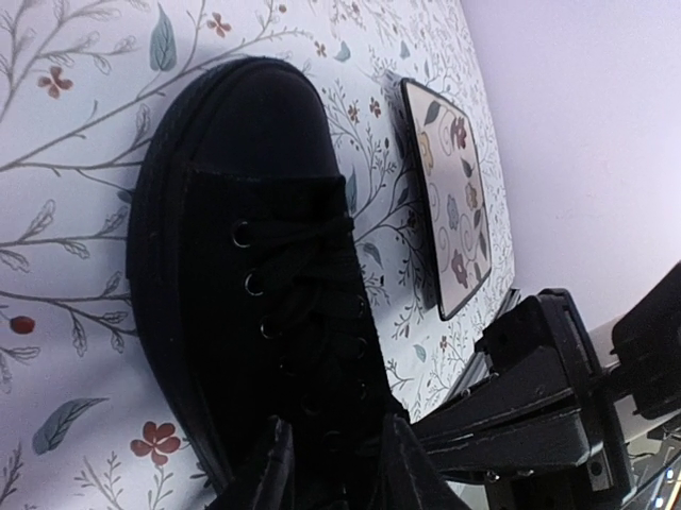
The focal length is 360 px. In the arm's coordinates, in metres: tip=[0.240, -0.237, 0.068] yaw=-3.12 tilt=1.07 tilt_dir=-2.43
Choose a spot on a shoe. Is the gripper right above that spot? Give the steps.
Shoe: pixel (256, 328)
Spot straight below the gripper: (266, 413)
Offset right in the image: about -0.004 m
Offset up in the image: about 0.029 m
Image right, in the arm's axes = (cos(yaw), sin(yaw)) = (cos(-3.12), sin(-3.12)) = (-1.000, -0.022)
Image up, in the arm's axes = (-sin(yaw), cos(yaw)) = (0.022, -1.000)
Move = offset right * image right + offset up * image up = -0.004 * (-1.000, -0.022) + 0.029 * (0.022, -1.000) = (0.005, -0.029) m
New position = tip + move = (0.240, -0.237) + (0.005, -0.029) = (0.245, -0.266) m
Length of the move = sqrt(0.005^2 + (-0.029)^2) = 0.029 m
Lined up (within 0.02 m)? 0.029 >= 0.02, so no
